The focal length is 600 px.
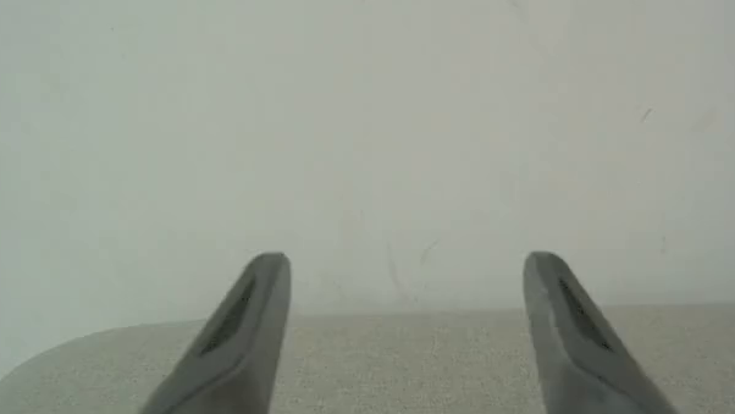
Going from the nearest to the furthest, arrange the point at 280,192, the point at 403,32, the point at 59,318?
the point at 403,32, the point at 280,192, the point at 59,318

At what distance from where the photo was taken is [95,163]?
1.952 feet

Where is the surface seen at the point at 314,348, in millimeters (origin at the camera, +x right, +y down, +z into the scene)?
(-36, 98, 427)

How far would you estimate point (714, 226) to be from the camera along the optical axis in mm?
550

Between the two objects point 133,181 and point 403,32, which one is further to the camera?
point 133,181

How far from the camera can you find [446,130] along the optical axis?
542 mm

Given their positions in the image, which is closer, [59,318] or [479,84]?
[479,84]

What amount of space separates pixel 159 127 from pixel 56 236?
0.17 meters

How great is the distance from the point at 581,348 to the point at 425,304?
1.796ft

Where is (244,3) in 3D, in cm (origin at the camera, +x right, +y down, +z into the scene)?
(-10.3, -17.3, 51.4)

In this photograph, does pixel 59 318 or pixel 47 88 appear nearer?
pixel 47 88

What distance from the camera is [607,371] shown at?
0.08 m

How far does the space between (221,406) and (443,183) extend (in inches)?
19.53

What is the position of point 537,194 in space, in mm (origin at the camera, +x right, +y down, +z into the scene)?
(162, -11, 558)

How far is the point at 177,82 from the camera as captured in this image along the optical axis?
1.805ft

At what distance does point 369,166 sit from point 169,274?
0.24 meters

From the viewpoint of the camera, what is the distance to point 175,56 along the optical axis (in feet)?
1.77

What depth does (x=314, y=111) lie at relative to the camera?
1.799 ft

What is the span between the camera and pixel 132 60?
1.790 ft

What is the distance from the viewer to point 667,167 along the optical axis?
0.53 meters

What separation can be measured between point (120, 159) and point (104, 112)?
0.05 meters

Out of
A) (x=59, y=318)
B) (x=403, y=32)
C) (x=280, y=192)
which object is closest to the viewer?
(x=403, y=32)

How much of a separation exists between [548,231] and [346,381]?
0.926ft
